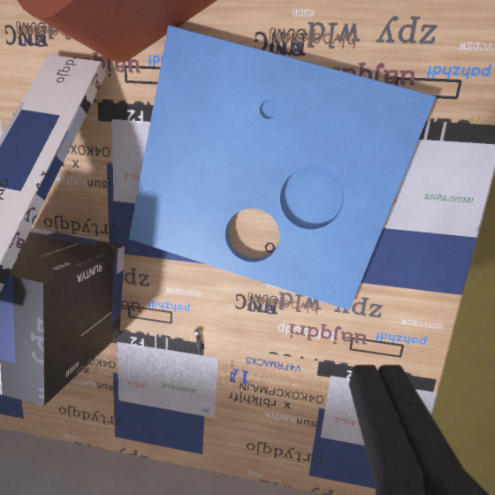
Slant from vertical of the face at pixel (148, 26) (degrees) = 0
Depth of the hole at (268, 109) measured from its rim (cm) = 0.3
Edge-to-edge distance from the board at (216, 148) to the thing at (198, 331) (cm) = 6.5
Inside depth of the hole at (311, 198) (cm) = 0.7
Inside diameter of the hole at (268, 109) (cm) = 1.3
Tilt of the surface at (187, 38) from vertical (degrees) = 90
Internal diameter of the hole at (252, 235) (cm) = 4.3
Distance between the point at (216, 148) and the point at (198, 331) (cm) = 15.6
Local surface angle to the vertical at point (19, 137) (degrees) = 55
